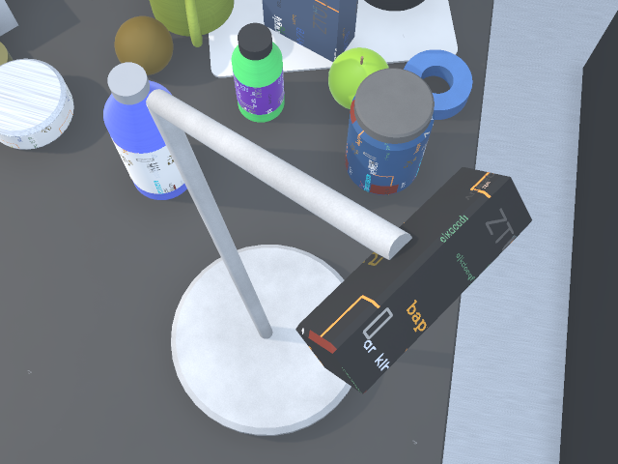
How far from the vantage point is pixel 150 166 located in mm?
673

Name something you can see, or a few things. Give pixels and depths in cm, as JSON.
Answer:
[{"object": "bottle", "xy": [140, 133], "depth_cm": 62.8}]

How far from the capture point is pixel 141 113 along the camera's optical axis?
616 millimetres

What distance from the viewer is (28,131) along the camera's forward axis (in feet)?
2.393

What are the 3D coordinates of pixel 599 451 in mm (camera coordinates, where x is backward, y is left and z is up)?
(-1126, -419, -317)

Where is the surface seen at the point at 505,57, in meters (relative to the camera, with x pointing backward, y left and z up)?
(-1.585, -0.399, 0.354)

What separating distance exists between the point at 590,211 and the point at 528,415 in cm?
36.9

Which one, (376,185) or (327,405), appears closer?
(327,405)

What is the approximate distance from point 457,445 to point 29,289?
842 millimetres

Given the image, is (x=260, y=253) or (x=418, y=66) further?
(x=418, y=66)

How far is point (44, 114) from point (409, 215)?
356 millimetres

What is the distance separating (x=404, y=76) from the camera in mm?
654

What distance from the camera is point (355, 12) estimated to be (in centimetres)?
76.1

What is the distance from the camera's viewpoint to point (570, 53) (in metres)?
1.589

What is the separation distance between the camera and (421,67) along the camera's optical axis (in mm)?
773

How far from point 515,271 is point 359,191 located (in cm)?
75.9

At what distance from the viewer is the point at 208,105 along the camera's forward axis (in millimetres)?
778
